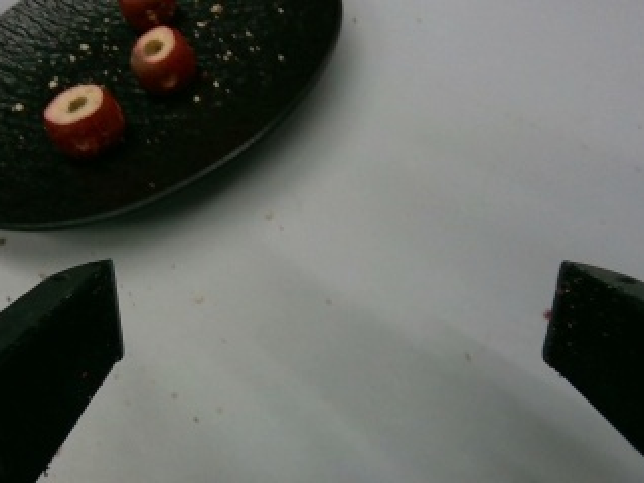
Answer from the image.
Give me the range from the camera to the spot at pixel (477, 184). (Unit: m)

0.157m.

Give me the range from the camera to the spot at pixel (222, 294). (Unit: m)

0.148m.

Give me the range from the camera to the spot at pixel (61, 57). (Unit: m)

0.226m.

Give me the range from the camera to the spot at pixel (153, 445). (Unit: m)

0.125m.

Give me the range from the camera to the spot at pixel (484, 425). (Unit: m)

0.117m.

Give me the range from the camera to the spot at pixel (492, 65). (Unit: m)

0.186m.

